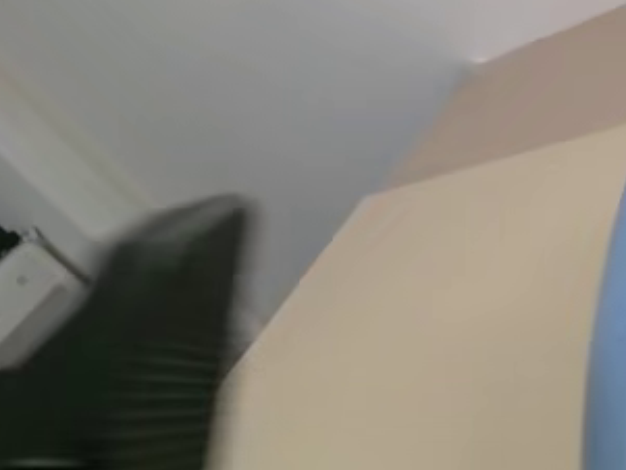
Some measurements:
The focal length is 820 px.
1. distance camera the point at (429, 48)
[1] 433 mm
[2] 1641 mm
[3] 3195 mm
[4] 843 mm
4
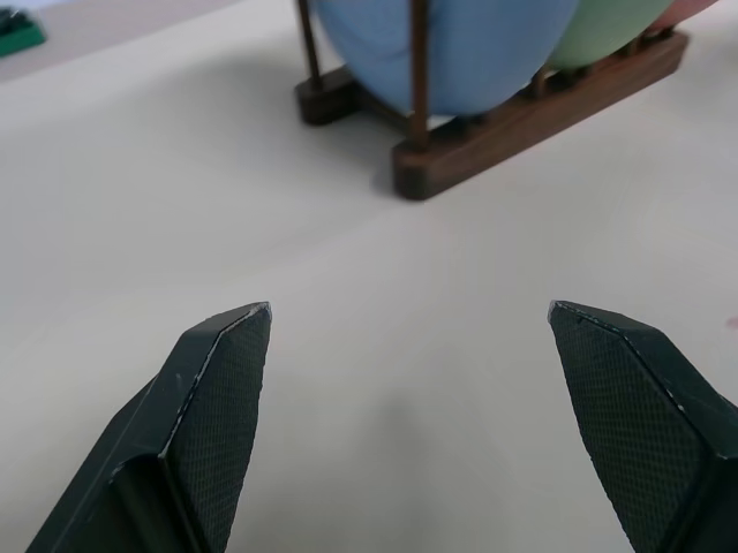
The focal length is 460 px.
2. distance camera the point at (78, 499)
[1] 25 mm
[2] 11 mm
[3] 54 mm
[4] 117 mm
3
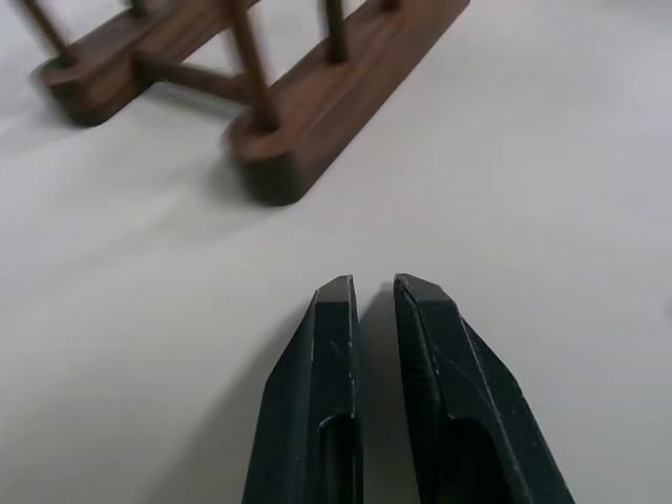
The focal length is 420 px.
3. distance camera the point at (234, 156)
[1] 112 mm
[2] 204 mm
1
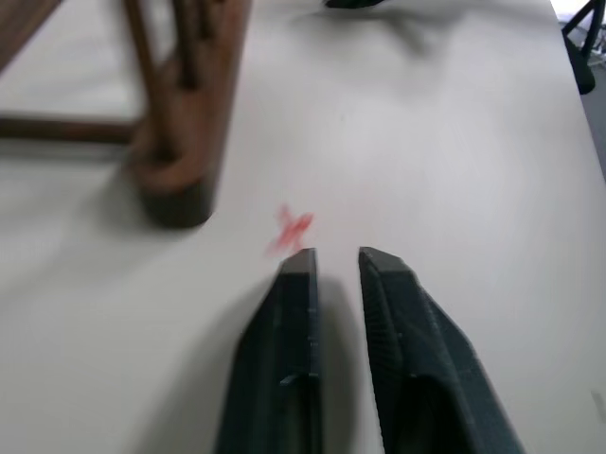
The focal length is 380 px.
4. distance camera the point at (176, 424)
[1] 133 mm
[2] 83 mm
2
